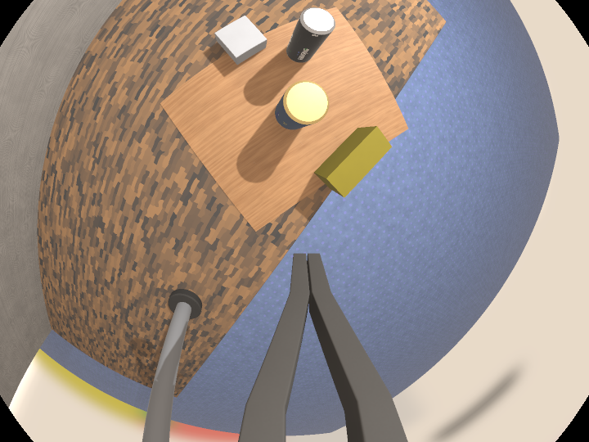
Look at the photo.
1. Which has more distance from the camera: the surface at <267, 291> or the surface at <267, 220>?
the surface at <267, 291>
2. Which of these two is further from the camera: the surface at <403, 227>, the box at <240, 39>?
the surface at <403, 227>
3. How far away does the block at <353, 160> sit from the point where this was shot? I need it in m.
approx. 0.347 meters
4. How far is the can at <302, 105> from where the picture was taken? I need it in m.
approx. 0.260 meters
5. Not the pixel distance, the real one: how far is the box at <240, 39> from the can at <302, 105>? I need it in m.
approx. 0.192 meters
